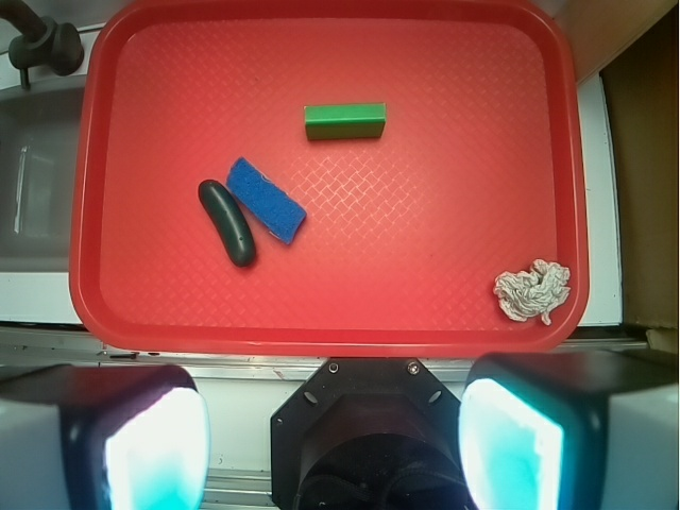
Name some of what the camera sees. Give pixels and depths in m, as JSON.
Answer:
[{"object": "green block", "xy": [345, 121], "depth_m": 0.266}, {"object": "blue sponge", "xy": [268, 199], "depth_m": 0.268}, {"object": "plastic pickle", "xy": [226, 221], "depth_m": 0.268}, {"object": "red tray", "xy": [425, 320], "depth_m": 0.279}, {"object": "crumpled cloth", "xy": [532, 290], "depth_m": 0.252}]

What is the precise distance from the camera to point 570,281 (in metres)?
0.266

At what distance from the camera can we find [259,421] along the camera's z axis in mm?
280

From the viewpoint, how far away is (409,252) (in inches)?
11.12

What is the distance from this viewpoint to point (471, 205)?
284mm

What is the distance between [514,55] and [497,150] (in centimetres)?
9.0

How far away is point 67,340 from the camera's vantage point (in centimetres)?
28.8

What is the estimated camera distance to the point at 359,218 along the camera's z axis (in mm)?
285

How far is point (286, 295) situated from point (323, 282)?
32mm

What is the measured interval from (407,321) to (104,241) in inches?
10.27

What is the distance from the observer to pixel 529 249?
280 millimetres

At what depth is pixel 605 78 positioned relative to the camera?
0.291m

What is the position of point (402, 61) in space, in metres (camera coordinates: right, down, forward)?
(0.067, -0.170, 0.292)

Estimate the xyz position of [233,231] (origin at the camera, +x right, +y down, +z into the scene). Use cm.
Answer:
(-6.8, -2.2, 26.7)

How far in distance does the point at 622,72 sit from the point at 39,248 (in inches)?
21.10
